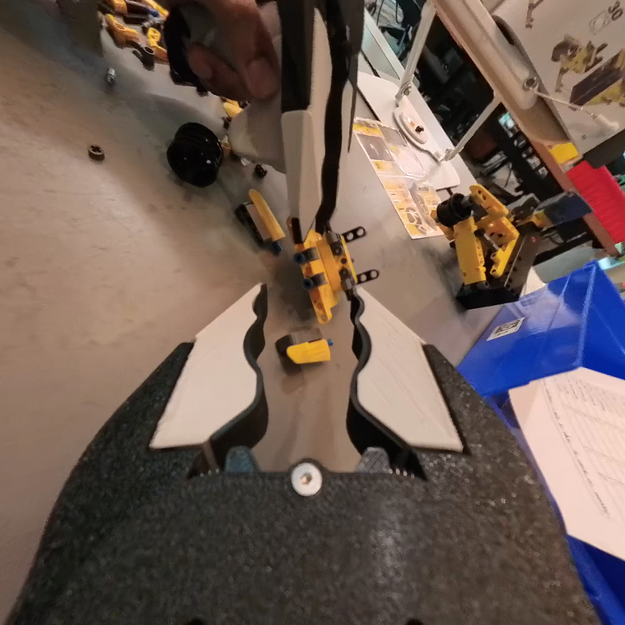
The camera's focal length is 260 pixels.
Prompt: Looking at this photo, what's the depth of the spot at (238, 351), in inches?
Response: Approx. 3.5 inches.

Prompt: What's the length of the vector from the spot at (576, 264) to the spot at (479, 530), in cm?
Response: Approx. 223.8 centimeters.

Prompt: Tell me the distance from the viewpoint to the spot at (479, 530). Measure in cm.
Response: Approx. 4.5 centimeters.

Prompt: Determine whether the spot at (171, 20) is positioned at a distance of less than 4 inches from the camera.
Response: No.

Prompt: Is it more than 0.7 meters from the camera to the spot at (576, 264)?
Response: Yes.

